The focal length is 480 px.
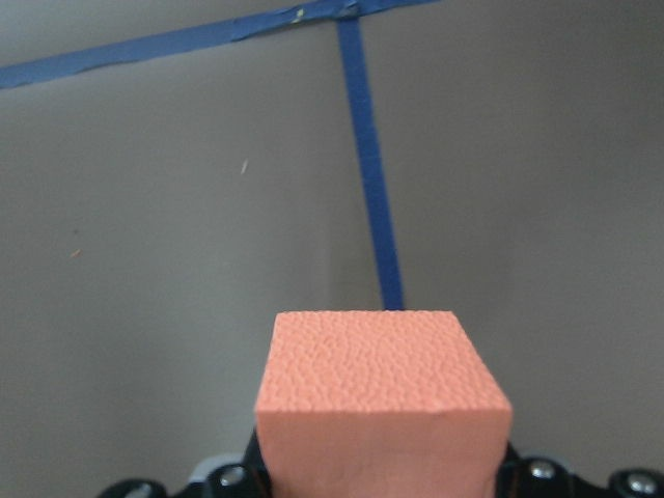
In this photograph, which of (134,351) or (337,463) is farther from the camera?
(134,351)

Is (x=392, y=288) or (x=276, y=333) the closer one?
(x=276, y=333)

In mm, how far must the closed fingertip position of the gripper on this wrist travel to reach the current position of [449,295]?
78

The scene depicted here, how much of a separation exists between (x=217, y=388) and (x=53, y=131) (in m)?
0.141

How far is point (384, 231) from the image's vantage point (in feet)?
0.705

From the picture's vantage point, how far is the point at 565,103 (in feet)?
0.673

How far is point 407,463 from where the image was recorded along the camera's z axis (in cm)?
11.7

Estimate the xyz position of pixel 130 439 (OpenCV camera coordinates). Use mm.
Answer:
(-98, 91, 232)

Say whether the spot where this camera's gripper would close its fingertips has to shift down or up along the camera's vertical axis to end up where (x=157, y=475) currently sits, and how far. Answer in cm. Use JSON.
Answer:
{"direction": "down", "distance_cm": 5.1}

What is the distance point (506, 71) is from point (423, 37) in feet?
0.125

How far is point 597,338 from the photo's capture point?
21.4 cm

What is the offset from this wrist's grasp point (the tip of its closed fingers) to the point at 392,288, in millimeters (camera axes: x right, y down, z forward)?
(14, -41, 57)

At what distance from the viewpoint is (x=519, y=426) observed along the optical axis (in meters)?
0.220

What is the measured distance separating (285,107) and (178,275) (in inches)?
3.57

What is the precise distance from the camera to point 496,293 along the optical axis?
215mm

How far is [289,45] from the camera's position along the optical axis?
21.0cm

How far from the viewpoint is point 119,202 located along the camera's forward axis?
22.1 cm

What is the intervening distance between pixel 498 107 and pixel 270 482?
17.3cm

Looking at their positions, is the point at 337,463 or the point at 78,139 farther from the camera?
the point at 78,139

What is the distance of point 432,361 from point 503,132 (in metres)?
0.120

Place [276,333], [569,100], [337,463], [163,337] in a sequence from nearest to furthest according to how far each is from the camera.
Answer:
1. [337,463]
2. [276,333]
3. [569,100]
4. [163,337]

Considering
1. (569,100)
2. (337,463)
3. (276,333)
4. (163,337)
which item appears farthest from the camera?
(163,337)

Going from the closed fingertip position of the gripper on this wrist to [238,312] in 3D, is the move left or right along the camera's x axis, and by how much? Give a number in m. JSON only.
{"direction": "left", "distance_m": 0.056}

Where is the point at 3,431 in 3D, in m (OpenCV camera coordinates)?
(-0.162, 0.089, 0.235)

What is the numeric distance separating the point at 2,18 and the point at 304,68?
5.51 inches

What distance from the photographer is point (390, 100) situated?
0.687 ft

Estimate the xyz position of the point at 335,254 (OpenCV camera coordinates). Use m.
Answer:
(0.001, 0.002, 0.217)
